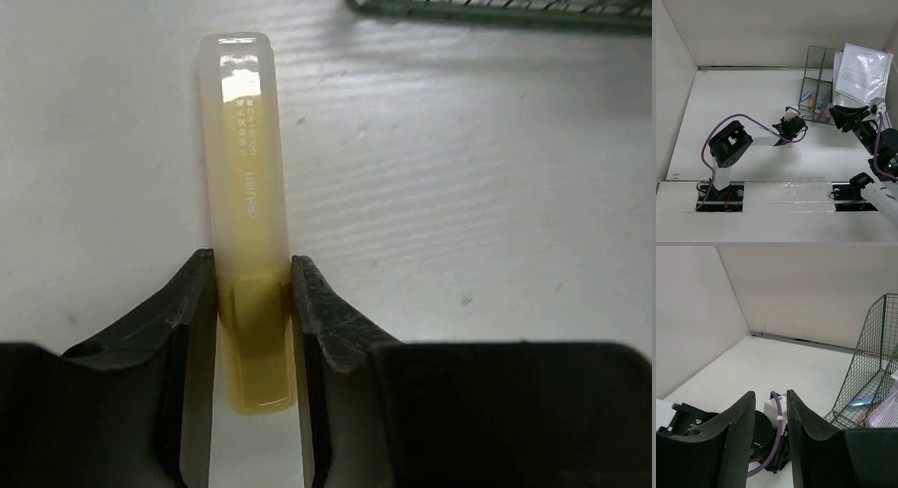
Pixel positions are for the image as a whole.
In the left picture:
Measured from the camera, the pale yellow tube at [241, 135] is 5.5in away.
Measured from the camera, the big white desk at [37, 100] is 5.9in away.
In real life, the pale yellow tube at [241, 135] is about 4.6in long.
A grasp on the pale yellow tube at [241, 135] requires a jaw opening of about 0.9in.
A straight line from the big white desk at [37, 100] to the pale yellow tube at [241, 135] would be 2.7in long.
